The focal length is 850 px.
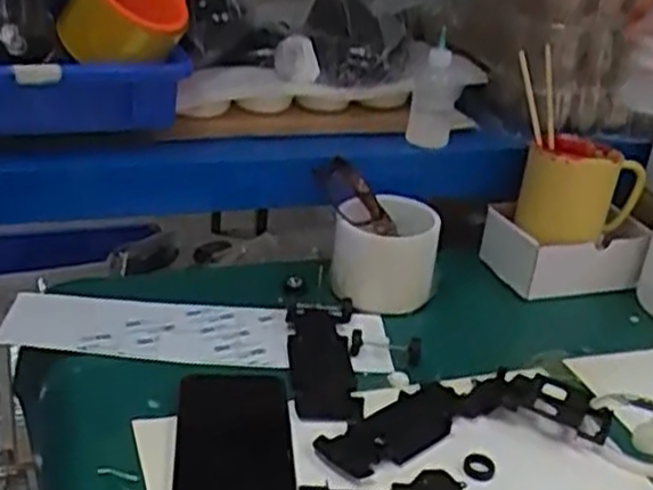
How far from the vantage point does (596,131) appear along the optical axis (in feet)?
2.783

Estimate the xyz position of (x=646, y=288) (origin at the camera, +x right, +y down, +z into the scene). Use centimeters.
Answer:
(28.6, 3.9, 77.4)

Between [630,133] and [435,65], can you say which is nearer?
[435,65]

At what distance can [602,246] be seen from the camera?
770 millimetres

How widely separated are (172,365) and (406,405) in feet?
0.563

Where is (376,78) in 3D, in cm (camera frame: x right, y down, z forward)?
(4.7, -15.8, 80.9)

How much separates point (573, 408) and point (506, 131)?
11.88 inches

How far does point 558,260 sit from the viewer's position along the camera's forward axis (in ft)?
2.461

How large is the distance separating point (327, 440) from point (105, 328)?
201 millimetres

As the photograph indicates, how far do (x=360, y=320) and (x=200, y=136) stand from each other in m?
0.213

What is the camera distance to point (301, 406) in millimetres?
586

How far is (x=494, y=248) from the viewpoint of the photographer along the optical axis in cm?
79.9

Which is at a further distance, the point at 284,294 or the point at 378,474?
the point at 284,294

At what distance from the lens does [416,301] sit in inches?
28.12

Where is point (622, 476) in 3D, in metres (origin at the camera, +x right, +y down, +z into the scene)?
(0.193, 0.151, 0.564)

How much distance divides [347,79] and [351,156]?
0.082 metres

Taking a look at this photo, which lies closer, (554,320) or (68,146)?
(68,146)

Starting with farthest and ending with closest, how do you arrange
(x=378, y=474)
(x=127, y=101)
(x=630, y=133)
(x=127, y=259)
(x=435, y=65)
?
(x=127, y=259), (x=630, y=133), (x=435, y=65), (x=127, y=101), (x=378, y=474)

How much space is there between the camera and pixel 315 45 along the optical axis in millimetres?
811

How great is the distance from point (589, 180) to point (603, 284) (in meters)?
0.099

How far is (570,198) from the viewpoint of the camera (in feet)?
2.445

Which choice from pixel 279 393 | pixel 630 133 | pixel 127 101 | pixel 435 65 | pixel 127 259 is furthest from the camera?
pixel 127 259

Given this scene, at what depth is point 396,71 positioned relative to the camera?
822 millimetres
